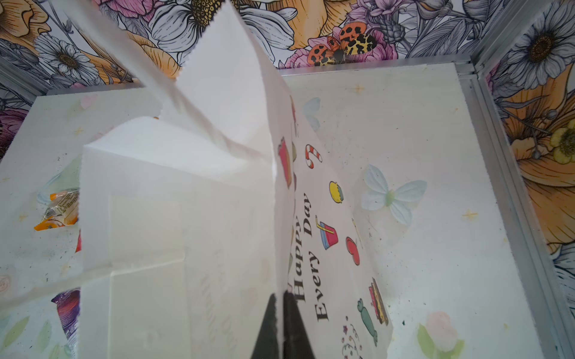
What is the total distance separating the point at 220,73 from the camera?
3.44 inches

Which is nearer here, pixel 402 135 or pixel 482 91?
pixel 402 135

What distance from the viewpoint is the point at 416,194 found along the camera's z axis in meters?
0.36

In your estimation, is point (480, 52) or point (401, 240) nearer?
point (401, 240)

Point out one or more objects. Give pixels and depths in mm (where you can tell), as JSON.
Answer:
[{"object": "white paper bag", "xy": [174, 217]}, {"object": "small orange packet", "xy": [59, 211], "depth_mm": 401}]

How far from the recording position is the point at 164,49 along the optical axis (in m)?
0.48

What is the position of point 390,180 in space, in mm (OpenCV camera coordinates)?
(200, -17, 370)

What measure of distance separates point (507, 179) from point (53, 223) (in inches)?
34.51

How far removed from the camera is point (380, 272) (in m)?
0.32

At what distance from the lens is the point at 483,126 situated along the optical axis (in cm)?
39.8

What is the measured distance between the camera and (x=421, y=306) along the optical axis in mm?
302

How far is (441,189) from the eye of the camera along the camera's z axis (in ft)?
1.16

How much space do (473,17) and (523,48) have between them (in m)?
0.11

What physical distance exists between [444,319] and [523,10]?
1.720 ft

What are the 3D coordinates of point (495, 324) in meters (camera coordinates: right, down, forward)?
(0.304, 0.177, 0.285)

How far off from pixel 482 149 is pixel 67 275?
2.702 ft

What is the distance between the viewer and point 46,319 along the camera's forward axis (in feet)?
1.22

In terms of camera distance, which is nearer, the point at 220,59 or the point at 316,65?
the point at 220,59
